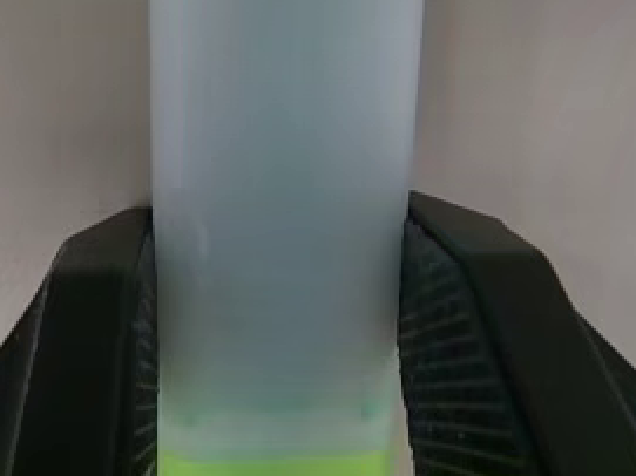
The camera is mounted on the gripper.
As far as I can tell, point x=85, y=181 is 95 millimetres from the camera.
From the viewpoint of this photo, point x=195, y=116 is 78 millimetres away.
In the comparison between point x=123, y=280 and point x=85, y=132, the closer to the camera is point x=123, y=280.
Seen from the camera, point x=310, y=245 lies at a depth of 84 millimetres.
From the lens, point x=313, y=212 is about 83 millimetres away.
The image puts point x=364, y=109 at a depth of 80 millimetres.
